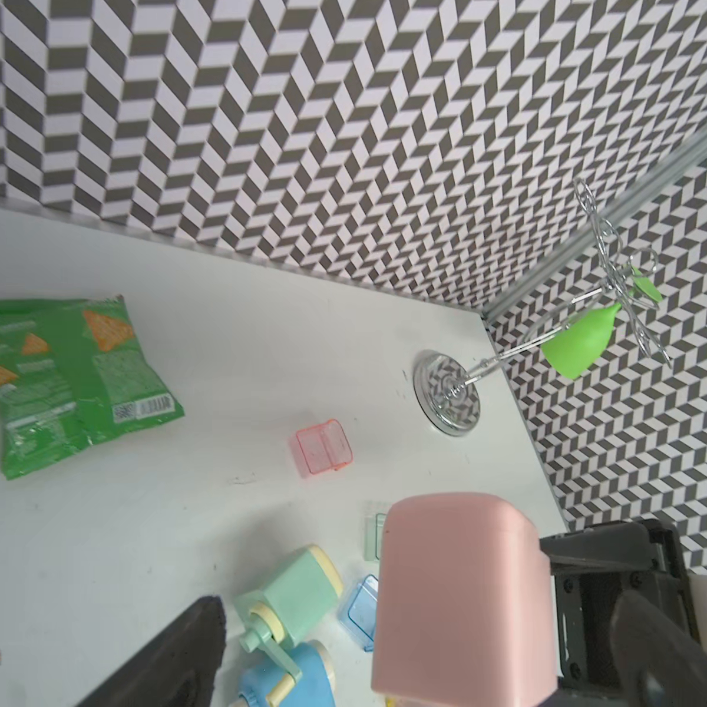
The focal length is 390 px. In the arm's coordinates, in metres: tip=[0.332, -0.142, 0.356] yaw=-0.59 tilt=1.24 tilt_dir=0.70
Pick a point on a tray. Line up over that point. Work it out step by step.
Tray: at (323, 448)
Where the gripper would land: (123, 679)
Offset right in the image ≈ 0.151 m
Offset up in the image ≈ 0.238 m
Image right, in the arm's axes = (cos(yaw), sin(yaw)) = (cos(-0.59), sin(-0.59)) = (0.831, -0.556)
Image up, in the arm's axes = (-sin(yaw), cos(yaw)) = (0.556, 0.831)
Move = offset right * image right + offset up * image up = 0.151 * (0.831, -0.556) + 0.238 * (0.556, 0.831) = (0.258, 0.114) m
Goal = tip + move = (0.332, -0.142) + (0.258, 0.114) = (0.590, -0.028) m
Distance to move = sqrt(0.258^2 + 0.114^2) = 0.282 m
Lined up before moving (within 0.02 m)? 0.282 >= 0.02, so no
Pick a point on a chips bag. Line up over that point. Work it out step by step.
Chips bag: at (67, 379)
Where the gripper would land: (123, 679)
Offset right in the image ≈ -0.122 m
Offset up in the image ≈ 0.193 m
Image right, in the arm's axes = (cos(yaw), sin(yaw)) = (cos(-0.59), sin(-0.59)) = (0.831, -0.556)
Image up, in the arm's axes = (-sin(yaw), cos(yaw)) = (0.556, 0.831)
Move = offset right * image right + offset up * image up = -0.122 * (0.831, -0.556) + 0.193 * (0.556, 0.831) = (0.006, 0.228) m
Goal = tip + move = (0.332, -0.142) + (0.006, 0.228) = (0.338, 0.086) m
Distance to move = sqrt(0.006^2 + 0.228^2) = 0.228 m
Lined up before moving (within 0.02 m)? 0.228 >= 0.02, so no
